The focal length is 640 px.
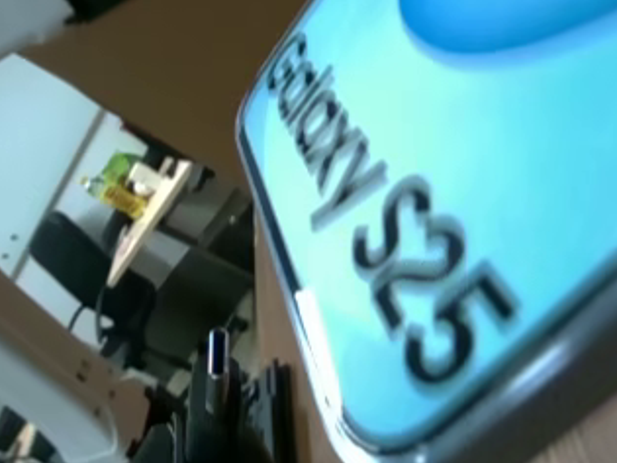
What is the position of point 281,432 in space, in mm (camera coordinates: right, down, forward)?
(-26, 180, 575)

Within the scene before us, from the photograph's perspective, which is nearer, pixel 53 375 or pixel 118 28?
pixel 53 375

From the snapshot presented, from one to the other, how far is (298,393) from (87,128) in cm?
256.9

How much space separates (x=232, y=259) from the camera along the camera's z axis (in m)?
2.820

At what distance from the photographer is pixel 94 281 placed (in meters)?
2.673

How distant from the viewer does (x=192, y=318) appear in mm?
2846

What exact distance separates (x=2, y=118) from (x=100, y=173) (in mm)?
614

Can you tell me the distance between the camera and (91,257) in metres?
2.696

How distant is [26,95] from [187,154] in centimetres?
219.9

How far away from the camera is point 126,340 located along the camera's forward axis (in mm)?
2639

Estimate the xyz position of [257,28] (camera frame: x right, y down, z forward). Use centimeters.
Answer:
(-6.7, -25.9, 80.7)

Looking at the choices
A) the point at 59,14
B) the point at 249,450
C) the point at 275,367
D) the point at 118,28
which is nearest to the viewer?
the point at 249,450

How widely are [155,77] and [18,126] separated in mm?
2277

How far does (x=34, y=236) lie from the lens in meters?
2.824

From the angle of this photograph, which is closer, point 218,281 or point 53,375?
point 53,375

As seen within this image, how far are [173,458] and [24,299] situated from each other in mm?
346

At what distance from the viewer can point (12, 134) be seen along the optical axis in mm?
2794

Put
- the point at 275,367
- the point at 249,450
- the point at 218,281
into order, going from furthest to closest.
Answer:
1. the point at 218,281
2. the point at 275,367
3. the point at 249,450

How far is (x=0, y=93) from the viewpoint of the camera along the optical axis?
8.906ft

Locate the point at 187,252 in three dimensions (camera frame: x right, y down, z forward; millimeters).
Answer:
(-557, 94, 2850)

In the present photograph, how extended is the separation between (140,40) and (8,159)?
2.361m

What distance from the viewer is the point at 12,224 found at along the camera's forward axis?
295.7 cm
